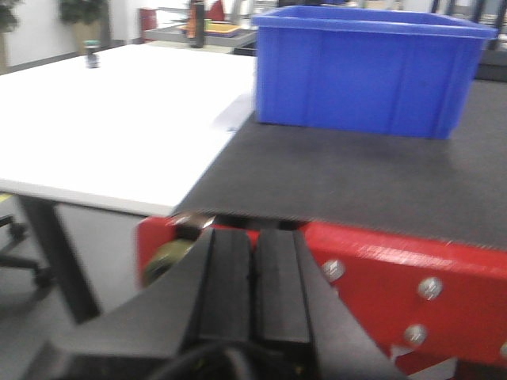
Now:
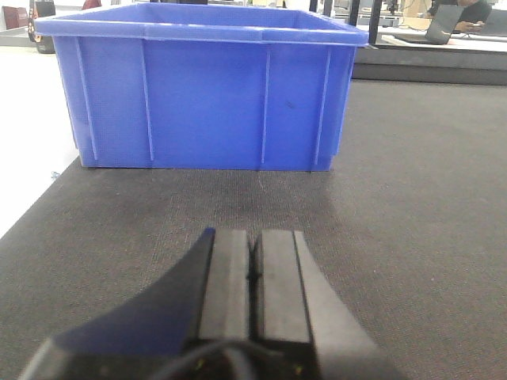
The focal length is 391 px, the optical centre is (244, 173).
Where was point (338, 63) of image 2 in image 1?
[466, 52]
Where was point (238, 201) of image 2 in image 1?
[375, 151]
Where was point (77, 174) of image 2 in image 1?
[256, 125]
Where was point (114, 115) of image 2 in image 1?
[288, 85]
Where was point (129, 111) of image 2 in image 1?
[299, 82]
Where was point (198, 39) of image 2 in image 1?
[360, 31]
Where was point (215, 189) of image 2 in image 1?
[357, 143]
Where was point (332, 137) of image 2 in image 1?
[454, 111]
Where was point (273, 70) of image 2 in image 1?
[413, 56]
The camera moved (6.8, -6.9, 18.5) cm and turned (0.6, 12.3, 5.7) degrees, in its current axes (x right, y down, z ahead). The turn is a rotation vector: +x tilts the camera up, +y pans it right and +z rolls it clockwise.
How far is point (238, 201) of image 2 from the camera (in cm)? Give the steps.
Match in image 1: (375, 151)
Lens distortion: small
With the camera's turn undone = (375, 151) rotated by (-0.6, -12.3, -5.7) degrees = (284, 148)
Disparity in y = 148 − 201 = -53 px
Pixels from centre = 148 − 173 = -25 px
Depth = (focal length × move down − pixels from centre × move ahead) ÷ disparity = (391 × (-6.9) − (-25) × 18.5) ÷ (-53) = (-2697.9 − (-462.5)) ÷ (-53) = -2235.4 ÷ (-53) = 42.2 cm
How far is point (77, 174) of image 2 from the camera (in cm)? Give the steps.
Match in image 1: (256, 125)
Lens distortion: small
With the camera's turn undone = (256, 125) rotated by (-0.6, -12.3, -5.7) degrees = (167, 132)
Disparity in x = 167 − 77 = 90 px
Pixels from centre = 167 − 244 = -77 px
Depth = (focal length × move right − pixels from centre × move ahead) ÷ disparity = (391 × 6.8 − (-77) × 18.5) ÷ 90 = (2658.8 − (-1424.5)) ÷ 90 = 4083.3 ÷ 90 = 45.4 cm
